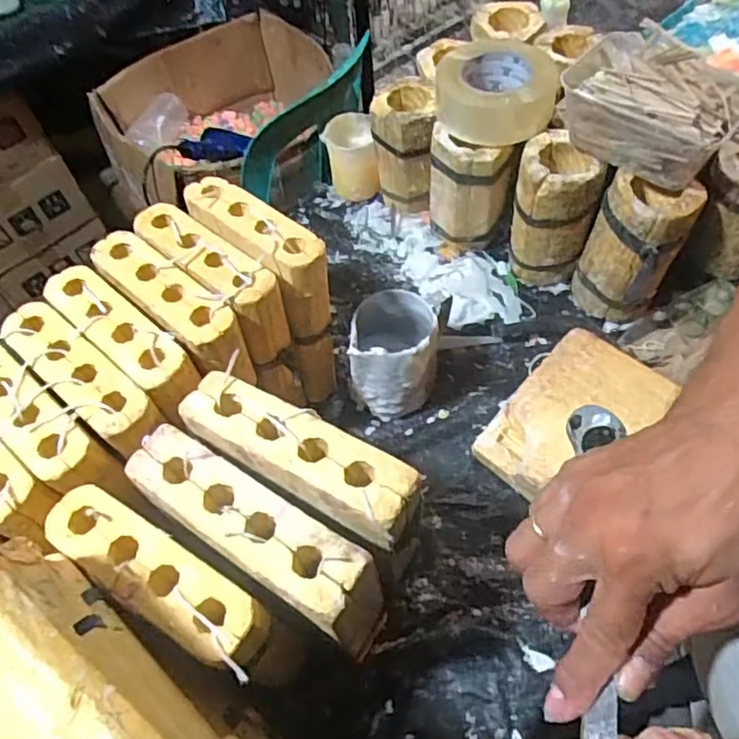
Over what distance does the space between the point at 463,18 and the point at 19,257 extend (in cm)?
174.8

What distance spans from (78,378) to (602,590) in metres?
0.402

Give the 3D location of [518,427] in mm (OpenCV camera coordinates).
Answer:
(148, 58, 613)

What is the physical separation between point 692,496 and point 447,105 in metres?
0.515

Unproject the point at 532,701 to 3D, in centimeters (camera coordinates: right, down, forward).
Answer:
(13.5, 27.4, 51.3)

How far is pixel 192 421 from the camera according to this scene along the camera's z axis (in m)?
0.462

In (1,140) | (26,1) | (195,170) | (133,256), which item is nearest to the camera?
(133,256)

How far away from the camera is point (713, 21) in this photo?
1.074 meters

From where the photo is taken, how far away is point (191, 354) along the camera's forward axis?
1.662ft

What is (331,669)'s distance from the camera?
21.17 inches

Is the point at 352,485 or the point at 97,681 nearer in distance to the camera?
the point at 97,681

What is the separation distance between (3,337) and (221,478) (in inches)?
9.08

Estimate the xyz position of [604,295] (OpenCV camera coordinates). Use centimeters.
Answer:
(26.2, -8.2, 68.0)

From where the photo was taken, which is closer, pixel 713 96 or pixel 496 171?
pixel 713 96

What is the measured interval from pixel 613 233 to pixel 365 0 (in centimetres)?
176.8

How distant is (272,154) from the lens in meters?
1.121

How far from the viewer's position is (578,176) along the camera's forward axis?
0.623 meters

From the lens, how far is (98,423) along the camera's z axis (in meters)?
0.463

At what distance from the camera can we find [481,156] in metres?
0.659

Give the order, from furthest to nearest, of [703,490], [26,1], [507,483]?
1. [26,1]
2. [507,483]
3. [703,490]

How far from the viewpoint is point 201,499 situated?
0.427 meters

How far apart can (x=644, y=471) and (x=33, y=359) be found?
44.9 cm

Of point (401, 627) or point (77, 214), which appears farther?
point (77, 214)
